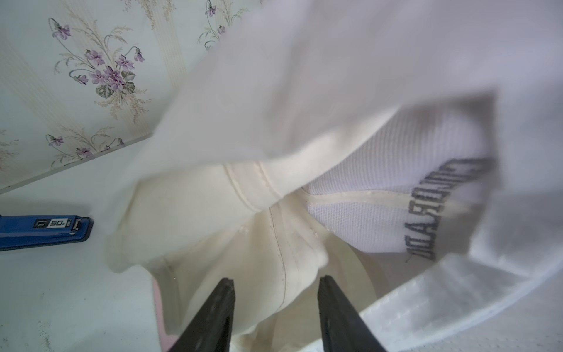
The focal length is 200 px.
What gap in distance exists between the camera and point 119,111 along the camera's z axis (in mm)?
400

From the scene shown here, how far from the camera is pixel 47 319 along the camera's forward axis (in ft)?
0.874

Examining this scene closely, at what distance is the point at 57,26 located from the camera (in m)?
0.283

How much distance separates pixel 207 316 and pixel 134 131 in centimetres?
49.7

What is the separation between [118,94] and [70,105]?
0.074 metres

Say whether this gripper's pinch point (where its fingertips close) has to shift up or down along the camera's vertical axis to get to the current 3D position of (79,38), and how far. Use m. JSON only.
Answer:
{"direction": "up", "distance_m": 0.245}

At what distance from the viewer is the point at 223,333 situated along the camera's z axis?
3.12 inches

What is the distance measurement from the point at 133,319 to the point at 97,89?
0.365 meters

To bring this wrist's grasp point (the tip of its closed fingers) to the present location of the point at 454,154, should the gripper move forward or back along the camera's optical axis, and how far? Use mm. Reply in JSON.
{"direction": "back", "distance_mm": 24}

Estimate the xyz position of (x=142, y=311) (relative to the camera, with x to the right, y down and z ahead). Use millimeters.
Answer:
(-196, 186, 285)

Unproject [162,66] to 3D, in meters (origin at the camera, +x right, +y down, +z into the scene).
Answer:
(-0.232, -0.202, 0.398)

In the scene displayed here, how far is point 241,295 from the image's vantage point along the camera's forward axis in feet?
0.341

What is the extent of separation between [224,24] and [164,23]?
119 millimetres

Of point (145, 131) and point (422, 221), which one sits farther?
point (145, 131)

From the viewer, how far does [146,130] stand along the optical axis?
460 millimetres

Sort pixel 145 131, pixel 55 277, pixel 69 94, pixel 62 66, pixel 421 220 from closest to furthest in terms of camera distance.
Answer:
pixel 421 220 < pixel 55 277 < pixel 62 66 < pixel 69 94 < pixel 145 131

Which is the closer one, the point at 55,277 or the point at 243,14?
the point at 55,277

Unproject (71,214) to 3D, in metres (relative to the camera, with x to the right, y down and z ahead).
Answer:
(-0.352, 0.065, 0.337)

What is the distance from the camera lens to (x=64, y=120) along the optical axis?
355 mm

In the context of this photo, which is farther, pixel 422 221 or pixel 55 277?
pixel 55 277

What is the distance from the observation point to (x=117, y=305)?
28.5 cm

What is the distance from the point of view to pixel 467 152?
0.229 feet

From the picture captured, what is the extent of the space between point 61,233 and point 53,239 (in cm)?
2.2

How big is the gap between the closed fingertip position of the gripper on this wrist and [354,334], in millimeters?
41

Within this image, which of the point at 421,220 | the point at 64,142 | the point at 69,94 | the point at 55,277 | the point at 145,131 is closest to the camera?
the point at 421,220

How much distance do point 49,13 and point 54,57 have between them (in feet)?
0.187

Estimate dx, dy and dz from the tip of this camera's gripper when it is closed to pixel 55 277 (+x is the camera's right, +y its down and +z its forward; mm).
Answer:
(-328, 93, 195)
